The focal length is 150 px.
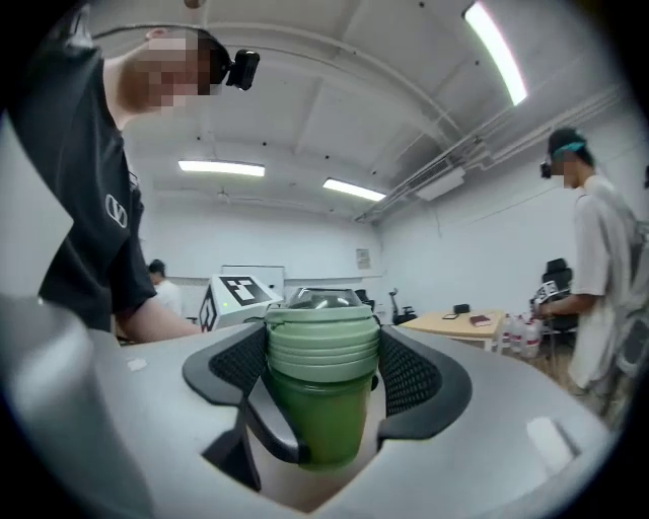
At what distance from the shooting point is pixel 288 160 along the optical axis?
2.463m

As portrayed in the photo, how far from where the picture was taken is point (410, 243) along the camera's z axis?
3.473 meters

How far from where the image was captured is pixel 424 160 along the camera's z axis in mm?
2480

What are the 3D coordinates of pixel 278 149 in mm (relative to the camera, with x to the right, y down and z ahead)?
(-751, -1737, 2222)

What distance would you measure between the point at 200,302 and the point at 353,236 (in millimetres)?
3919

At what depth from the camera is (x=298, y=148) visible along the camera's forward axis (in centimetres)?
215.9

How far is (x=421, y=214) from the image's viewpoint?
317.8cm

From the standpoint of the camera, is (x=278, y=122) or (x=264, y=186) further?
(x=264, y=186)

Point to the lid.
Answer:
(322,341)

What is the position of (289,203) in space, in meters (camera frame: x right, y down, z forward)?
(-0.767, -1.136, 3.341)

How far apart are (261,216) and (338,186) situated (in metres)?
1.891

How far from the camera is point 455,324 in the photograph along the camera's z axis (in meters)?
1.175

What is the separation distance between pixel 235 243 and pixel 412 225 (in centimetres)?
406.9

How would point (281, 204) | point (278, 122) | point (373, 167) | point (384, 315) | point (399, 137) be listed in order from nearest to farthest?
1. point (278, 122)
2. point (399, 137)
3. point (373, 167)
4. point (281, 204)
5. point (384, 315)

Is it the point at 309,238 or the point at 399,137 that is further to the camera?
the point at 309,238

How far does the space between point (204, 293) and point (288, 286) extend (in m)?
1.734

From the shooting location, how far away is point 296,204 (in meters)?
3.451

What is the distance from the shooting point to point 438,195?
2587 mm
